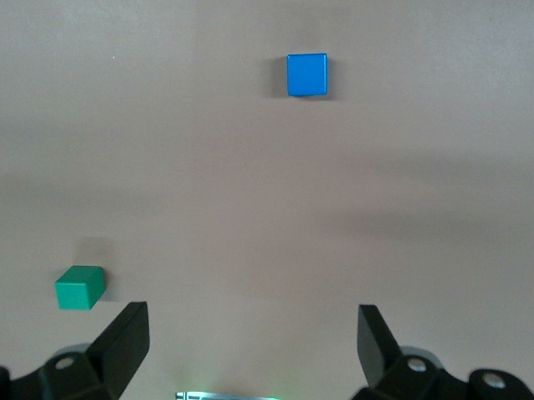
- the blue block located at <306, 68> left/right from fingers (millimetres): right: 45
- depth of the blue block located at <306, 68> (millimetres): 437
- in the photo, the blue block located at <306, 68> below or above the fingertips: above
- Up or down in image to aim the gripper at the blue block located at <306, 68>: up
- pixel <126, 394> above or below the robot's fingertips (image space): below
